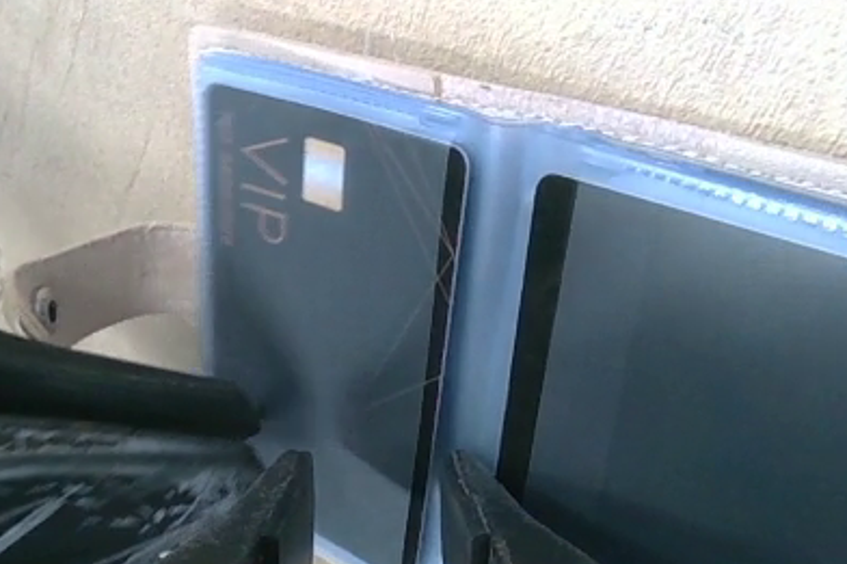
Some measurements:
Suppose something hits the dark card at <722, 387> on the side next to the grey credit card at <333, 210>. Does the dark card at <722, 387> move left or right in the image?
(1) right (2) left
1
If this image were mirrored left-to-right, would the dark card at <722, 387> then be to the right or left of the grey credit card at <333, 210>?
(1) left (2) right
1
